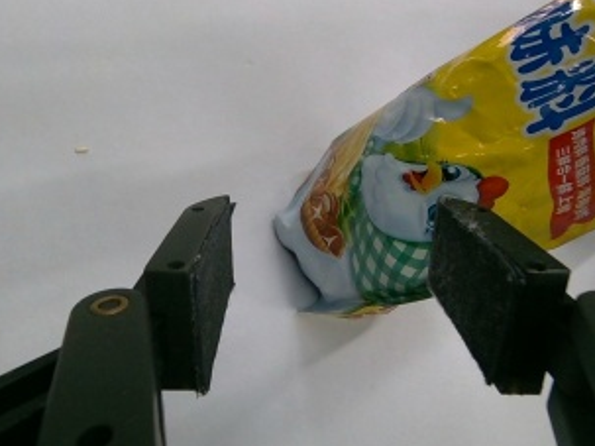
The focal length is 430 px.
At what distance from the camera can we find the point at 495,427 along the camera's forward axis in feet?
0.720

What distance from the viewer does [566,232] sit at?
0.104m

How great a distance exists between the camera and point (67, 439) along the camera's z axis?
4.6 centimetres

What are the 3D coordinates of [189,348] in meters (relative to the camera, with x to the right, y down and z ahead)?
(-0.019, 0.022, 0.075)

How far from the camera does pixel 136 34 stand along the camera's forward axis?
0.681 ft

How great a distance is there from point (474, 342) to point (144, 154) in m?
0.154

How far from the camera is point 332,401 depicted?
7.19 inches

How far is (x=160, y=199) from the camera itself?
7.17 inches

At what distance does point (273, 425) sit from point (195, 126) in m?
0.137

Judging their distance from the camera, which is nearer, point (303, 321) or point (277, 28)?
point (303, 321)

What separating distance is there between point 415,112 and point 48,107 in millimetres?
148

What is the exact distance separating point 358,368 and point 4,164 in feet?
0.554

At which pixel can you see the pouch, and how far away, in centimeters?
[505, 148], 13.0 centimeters

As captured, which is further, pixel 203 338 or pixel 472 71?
pixel 472 71

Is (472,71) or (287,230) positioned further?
(287,230)

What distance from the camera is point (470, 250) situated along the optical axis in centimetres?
8.7

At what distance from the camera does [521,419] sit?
0.753 ft

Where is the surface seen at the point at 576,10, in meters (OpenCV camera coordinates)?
(0.085, -0.065, 0.131)
